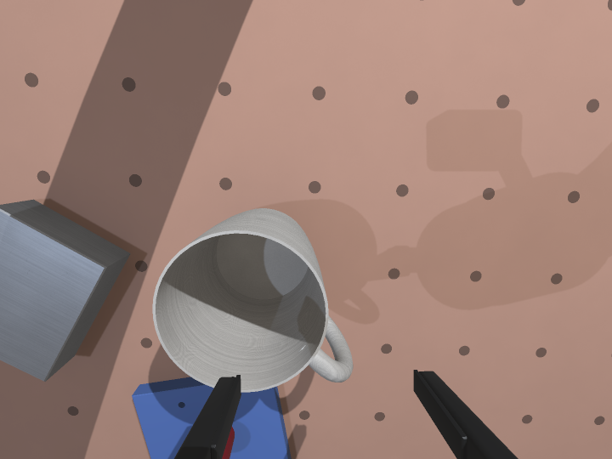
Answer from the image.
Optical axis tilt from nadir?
About 12 degrees.
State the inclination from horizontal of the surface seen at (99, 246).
About 90 degrees.
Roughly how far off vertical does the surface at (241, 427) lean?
About 90 degrees.
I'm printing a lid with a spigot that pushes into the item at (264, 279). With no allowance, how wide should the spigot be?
About 71 millimeters.
